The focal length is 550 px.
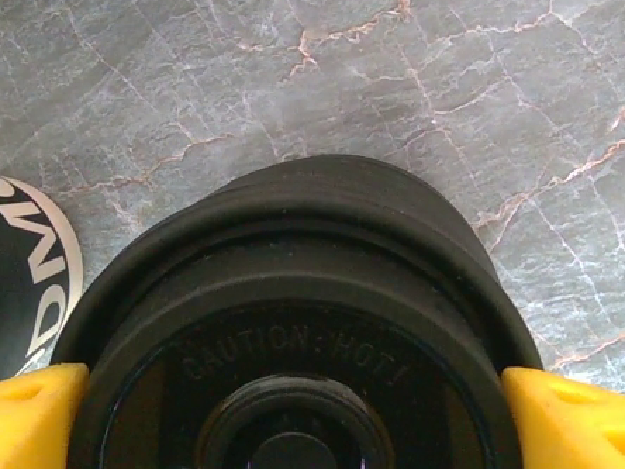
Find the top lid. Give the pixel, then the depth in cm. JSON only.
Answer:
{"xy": [293, 404], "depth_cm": 8.0}

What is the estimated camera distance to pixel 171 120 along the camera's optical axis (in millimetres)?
165

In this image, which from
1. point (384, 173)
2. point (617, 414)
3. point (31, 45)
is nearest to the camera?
point (617, 414)

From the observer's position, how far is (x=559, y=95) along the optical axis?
0.492 feet

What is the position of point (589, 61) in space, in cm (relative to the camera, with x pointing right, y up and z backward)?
(7.5, 4.7, -14.7)

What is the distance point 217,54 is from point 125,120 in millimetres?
35

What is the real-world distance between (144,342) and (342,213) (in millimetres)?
35

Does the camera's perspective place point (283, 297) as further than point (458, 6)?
No

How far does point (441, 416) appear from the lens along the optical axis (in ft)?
0.270

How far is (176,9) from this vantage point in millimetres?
158

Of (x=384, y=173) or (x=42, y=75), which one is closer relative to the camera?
(x=384, y=173)

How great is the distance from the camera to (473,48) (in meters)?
0.150

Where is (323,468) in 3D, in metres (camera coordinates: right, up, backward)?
(0.001, -0.034, -0.083)

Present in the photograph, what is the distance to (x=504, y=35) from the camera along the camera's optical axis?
149 millimetres

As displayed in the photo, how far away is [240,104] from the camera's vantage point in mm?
161

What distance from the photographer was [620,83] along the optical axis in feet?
0.484

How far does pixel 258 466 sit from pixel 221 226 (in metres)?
0.036

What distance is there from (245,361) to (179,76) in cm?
10.9
